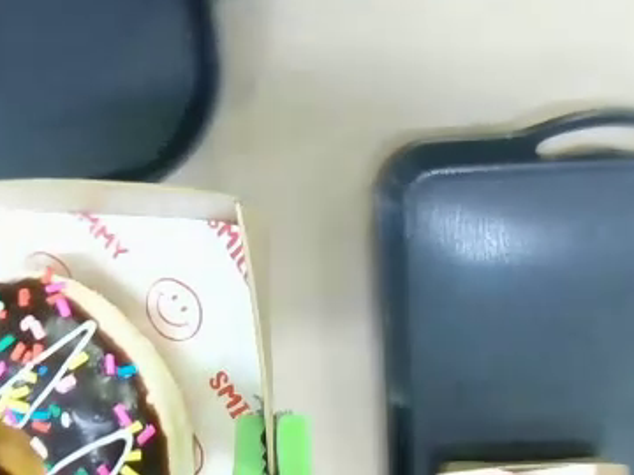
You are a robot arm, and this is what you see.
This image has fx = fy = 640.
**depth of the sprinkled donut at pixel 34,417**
14.5 centimeters

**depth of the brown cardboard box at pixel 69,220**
15.5 centimeters

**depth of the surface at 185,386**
15.8 centimeters

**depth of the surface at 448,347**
40.0 centimeters

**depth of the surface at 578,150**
37.5 centimeters

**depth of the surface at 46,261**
15.5 centimeters

